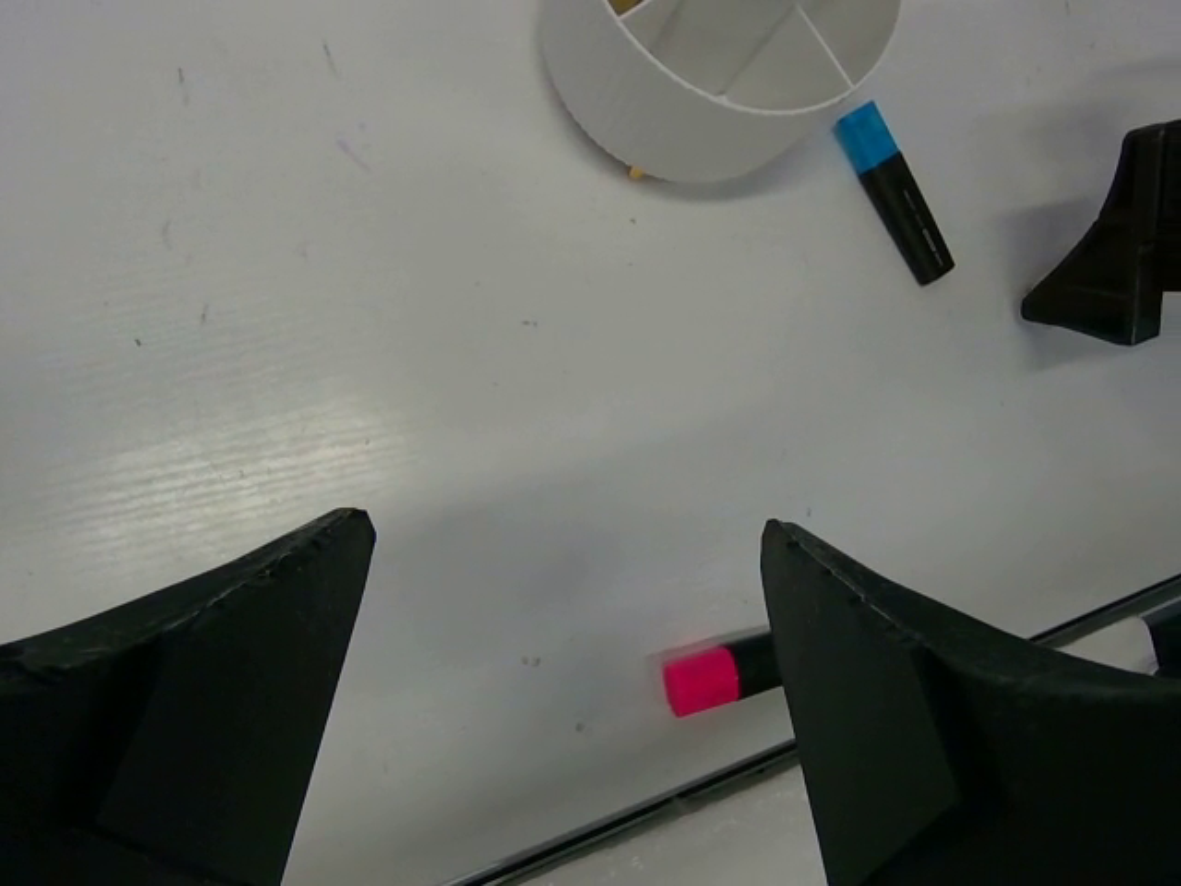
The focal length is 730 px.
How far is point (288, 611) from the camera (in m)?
0.113
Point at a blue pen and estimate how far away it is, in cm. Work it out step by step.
Location: (862, 133)
Opposite edges: (852, 113), (939, 278)
Size in the image = √((939 − 852)² + (278 − 113)²) = 187 px
Physical size ≈ 10.3 cm
Depth = focal length × physical size / size in the image = 730 × 10.3 / 187 = 40.2 cm
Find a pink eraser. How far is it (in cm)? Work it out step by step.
Location: (698, 682)
Opposite edges: (667, 692), (737, 671)
Size in the image = √((737 − 667)² + (692 − 671)²) = 73 px
Physical size ≈ 3.6 cm
Depth = focal length × physical size / size in the image = 730 × 3.6 / 73 = 36.0 cm
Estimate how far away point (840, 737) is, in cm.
10.2
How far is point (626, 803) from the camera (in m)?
0.348
